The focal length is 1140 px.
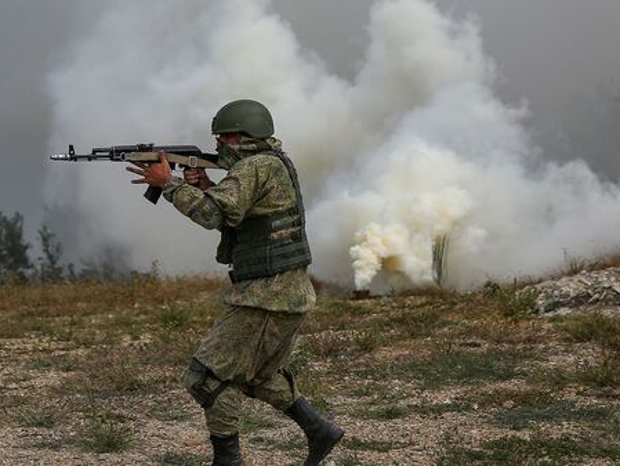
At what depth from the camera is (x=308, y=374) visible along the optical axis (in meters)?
9.48

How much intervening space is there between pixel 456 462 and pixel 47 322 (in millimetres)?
8388

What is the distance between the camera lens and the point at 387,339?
440 inches

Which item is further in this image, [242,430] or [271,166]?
[242,430]

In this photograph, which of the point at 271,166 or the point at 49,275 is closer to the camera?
the point at 271,166

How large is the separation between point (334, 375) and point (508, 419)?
7.10 feet

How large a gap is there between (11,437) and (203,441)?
1294 mm

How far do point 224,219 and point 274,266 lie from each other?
15.3 inches

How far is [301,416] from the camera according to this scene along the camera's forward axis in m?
6.09

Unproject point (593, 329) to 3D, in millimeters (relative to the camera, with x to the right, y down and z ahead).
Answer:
(2610, 891, 10510)

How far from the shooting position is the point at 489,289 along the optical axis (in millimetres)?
14077

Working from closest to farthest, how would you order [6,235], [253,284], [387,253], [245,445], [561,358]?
[253,284] → [245,445] → [561,358] → [387,253] → [6,235]

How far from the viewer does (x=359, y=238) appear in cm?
1791

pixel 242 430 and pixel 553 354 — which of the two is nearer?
pixel 242 430

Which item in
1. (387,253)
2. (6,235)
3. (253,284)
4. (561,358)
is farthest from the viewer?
(6,235)

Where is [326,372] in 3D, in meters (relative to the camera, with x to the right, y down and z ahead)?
(0.14, 1.18, 9.63)

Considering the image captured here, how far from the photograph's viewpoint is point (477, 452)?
6.75m

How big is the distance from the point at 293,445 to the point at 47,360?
179 inches

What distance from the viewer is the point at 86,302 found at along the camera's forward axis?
1605 centimetres

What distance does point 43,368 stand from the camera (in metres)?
10.5

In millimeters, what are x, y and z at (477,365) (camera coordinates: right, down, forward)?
(1398, 1109, 9547)

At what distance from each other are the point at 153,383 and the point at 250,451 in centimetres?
244

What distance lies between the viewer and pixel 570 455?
6.67 meters
